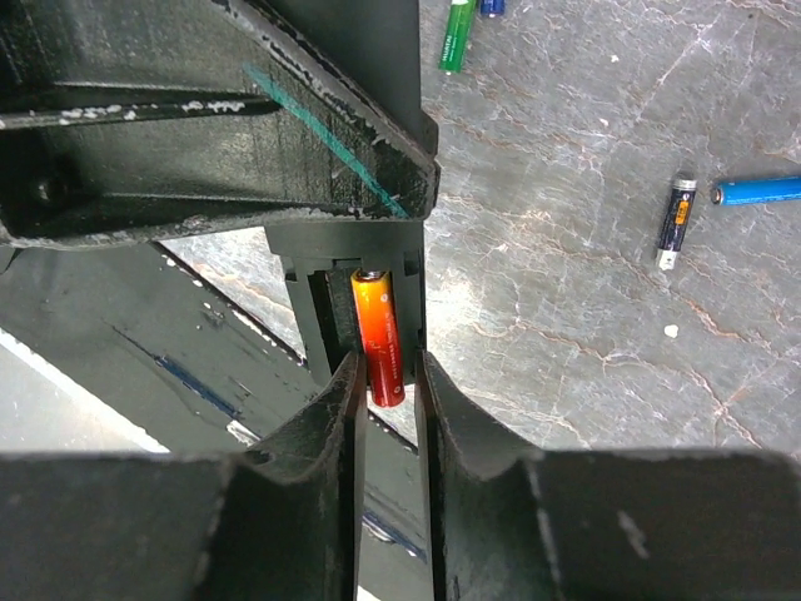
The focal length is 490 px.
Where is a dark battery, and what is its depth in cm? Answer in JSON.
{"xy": [682, 194], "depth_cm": 22.0}
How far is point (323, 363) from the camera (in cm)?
14.2
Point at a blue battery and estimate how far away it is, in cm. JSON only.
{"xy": [760, 190], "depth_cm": 21.5}
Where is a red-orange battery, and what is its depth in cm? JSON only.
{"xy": [371, 284], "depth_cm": 12.4}
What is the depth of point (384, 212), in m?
0.10
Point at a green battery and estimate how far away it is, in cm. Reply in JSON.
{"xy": [457, 34], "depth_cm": 21.0}
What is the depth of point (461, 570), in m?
0.07
